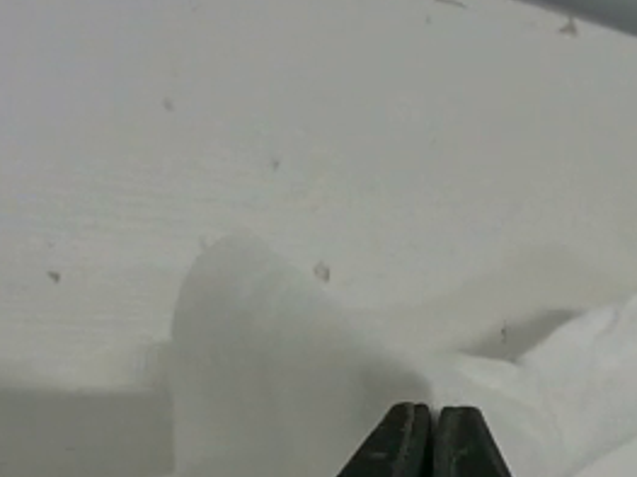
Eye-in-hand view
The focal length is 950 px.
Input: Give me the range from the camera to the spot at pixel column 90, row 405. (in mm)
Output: About 294 mm.
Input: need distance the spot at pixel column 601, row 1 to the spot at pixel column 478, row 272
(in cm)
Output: It's about 25.1 cm.
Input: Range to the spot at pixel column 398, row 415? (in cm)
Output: Maybe 13.6 cm.
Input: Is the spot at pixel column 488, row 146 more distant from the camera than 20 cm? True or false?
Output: True
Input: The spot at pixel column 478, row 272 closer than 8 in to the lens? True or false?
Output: False
